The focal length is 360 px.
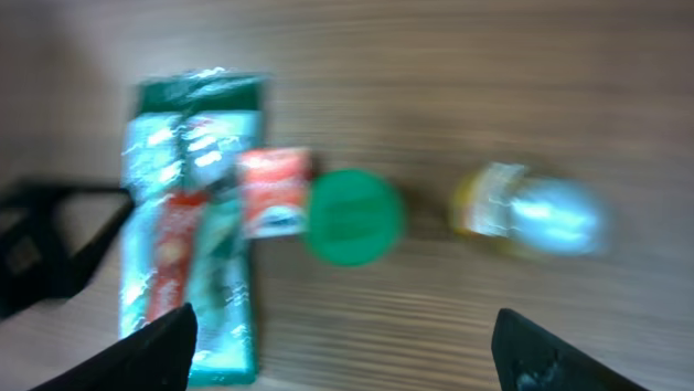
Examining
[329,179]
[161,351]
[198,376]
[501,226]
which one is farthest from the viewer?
[198,376]

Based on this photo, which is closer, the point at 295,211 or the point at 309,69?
the point at 295,211

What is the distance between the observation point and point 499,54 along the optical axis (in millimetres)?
301

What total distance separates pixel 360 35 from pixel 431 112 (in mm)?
96

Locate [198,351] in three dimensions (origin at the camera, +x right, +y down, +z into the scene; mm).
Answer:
(-138, 145, 329)

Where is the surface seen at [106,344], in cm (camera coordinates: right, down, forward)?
(-24.7, 15.3, 36.3)

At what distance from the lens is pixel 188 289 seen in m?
0.298

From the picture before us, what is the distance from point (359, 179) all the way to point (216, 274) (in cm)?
17.2

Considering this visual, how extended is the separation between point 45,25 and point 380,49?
1.206 ft

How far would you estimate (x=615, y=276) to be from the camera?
11.15 inches

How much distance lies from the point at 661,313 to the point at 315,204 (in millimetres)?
281

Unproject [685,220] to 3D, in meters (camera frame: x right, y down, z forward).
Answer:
(0.261, 0.019, 0.275)

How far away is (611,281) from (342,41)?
302mm

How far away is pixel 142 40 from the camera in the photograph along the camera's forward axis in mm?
361

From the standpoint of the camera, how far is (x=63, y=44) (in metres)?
0.378

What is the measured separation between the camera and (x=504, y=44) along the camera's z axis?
30.0 centimetres

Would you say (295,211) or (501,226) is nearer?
(501,226)

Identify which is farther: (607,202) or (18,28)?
(18,28)

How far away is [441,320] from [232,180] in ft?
0.728

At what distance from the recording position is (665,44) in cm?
28.0

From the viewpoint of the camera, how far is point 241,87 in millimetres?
337

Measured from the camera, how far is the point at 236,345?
1.059 ft

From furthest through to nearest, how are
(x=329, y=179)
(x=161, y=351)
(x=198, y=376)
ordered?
(x=198, y=376) → (x=329, y=179) → (x=161, y=351)
